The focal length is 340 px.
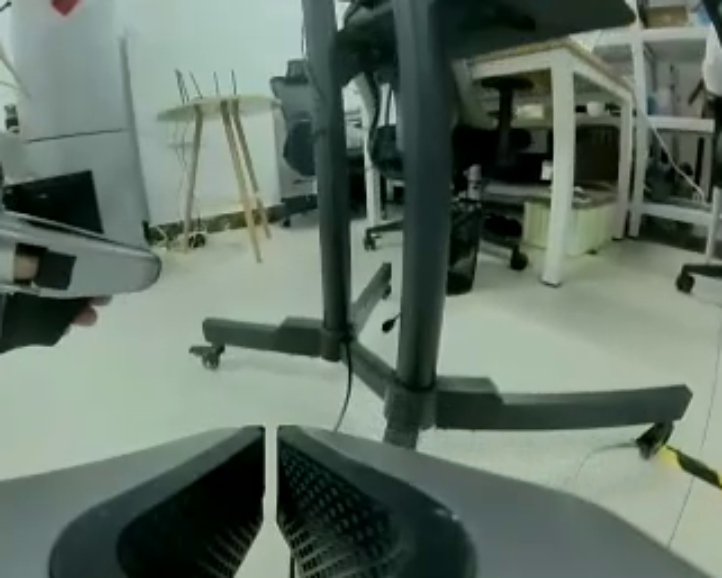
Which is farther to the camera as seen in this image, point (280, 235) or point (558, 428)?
point (280, 235)

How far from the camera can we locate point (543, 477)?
46.4 cm

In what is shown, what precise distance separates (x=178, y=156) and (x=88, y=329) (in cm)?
137.7

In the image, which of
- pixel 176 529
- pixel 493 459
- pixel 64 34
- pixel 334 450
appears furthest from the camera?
pixel 64 34

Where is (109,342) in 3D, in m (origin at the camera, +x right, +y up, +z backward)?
(-0.682, -0.164, -0.761)

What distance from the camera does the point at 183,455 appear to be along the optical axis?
0.256 ft

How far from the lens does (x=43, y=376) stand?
0.582 meters

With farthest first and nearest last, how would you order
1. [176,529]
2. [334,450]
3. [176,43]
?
1. [176,43]
2. [334,450]
3. [176,529]

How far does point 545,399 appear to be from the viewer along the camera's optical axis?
0.459 m

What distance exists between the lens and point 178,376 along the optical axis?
66.0cm

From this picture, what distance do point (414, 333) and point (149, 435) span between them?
48.2 cm

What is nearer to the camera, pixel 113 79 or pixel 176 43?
pixel 113 79

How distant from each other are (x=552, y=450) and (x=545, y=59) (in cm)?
103.3

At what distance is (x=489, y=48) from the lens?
397mm

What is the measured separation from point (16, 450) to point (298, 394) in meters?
0.552

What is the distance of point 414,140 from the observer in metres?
0.324

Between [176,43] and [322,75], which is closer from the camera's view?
[322,75]

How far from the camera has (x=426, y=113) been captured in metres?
0.311

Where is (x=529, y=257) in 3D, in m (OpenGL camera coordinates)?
(0.706, 0.122, -1.409)

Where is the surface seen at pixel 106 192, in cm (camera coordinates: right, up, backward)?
(-121.9, 47.3, -130.0)

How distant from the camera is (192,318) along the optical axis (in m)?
0.925

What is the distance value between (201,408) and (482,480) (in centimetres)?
62.4

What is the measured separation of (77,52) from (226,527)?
1931 millimetres
